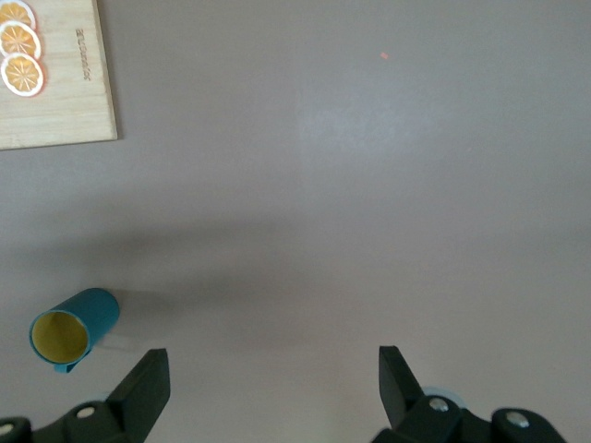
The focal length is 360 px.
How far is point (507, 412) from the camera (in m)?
0.099
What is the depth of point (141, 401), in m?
0.123
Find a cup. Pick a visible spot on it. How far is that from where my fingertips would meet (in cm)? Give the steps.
Where the fingertips would meet: at (274, 353), depth: about 16.4 cm
Cup: at (65, 332), depth: about 53.9 cm
Ahead = object depth - fingertip depth = 53.9 - 16.4 = 37.5 cm
Right of the fingertips: about -34.4 cm
Down from the fingertips: about 10.8 cm
Total distance = sqrt(ahead^2 + right^2 + down^2) = sqrt(37.5^2 + (-34.4)^2 + 10.8^2) = 52.0 cm
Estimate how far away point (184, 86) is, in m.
0.529
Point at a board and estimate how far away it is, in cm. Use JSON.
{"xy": [70, 111], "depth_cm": 51.6}
